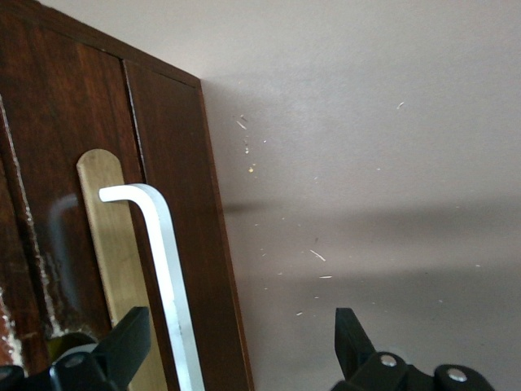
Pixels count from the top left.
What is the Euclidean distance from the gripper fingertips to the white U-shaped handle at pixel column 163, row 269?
48mm
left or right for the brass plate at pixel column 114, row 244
left
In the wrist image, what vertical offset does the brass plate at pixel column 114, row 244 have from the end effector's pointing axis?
39mm up
